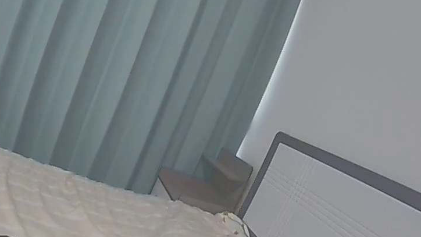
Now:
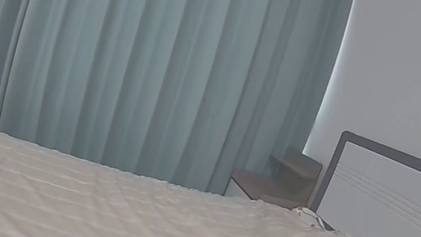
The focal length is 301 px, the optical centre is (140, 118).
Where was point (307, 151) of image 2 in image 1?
[241, 153]
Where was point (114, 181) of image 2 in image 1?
[6, 166]
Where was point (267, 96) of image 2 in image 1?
[199, 92]
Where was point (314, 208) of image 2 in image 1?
[241, 215]
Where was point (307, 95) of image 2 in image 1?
[244, 95]
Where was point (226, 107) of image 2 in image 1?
[152, 100]
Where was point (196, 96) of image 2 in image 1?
[118, 85]
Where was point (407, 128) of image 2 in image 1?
[345, 130]
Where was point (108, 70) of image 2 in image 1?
[26, 51]
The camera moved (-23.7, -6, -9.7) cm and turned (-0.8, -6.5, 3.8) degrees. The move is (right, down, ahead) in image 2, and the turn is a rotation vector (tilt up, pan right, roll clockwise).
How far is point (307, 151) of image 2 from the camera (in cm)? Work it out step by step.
Match in image 1: (241, 153)
Lens distortion: too large to triangulate
Depth: about 157.5 cm
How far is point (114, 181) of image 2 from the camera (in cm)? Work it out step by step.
Match in image 1: (6, 166)
Lens distortion: too large to triangulate
Depth: about 110.8 cm
